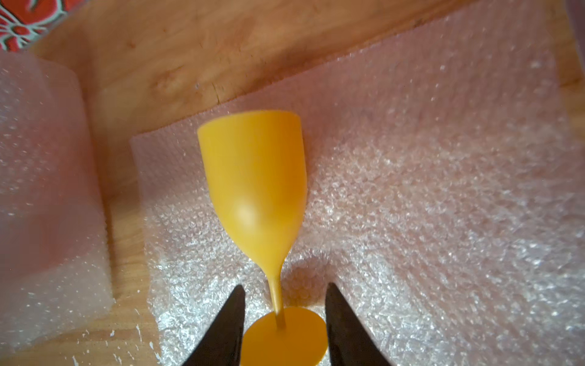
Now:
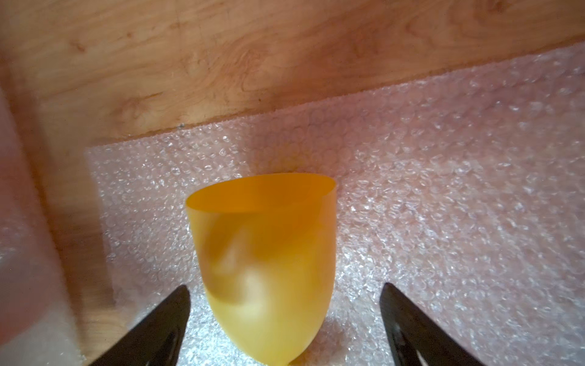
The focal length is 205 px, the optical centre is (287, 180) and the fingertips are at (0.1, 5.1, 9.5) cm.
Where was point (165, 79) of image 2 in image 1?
[187, 56]
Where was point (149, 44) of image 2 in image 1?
[177, 34]
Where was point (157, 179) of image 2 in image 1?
[181, 153]
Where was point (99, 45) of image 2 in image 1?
[144, 41]
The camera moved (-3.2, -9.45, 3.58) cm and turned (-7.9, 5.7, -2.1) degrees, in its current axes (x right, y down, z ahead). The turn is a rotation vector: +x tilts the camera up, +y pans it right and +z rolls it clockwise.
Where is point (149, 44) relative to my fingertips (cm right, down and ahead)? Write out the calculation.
Same point in image 1: (177, 34)
Lens distortion: small, but non-square pixels can throw off triangulation
Depth ≈ 17.1 cm
Right of the camera ≈ -11.5 cm
Down from the camera ≈ -10.5 cm
From the fingertips = (right, down, depth) - fingertips = (-11.5, -10.5, 17.1) - (0.1, 5.1, 9.5) = (-11.6, -15.6, 7.6) cm
Between the fingers? no
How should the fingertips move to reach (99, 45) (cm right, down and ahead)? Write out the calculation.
Same point in image 1: (144, 41)
Lens distortion: small, but non-square pixels can throw off triangulation
Depth ≈ 18.3 cm
Right of the camera ≈ -16.8 cm
Down from the camera ≈ -11.3 cm
From the fingertips = (right, down, depth) - fingertips = (-16.8, -11.3, 18.3) - (0.1, 5.1, 9.5) = (-16.9, -16.4, 8.8) cm
Between the fingers? no
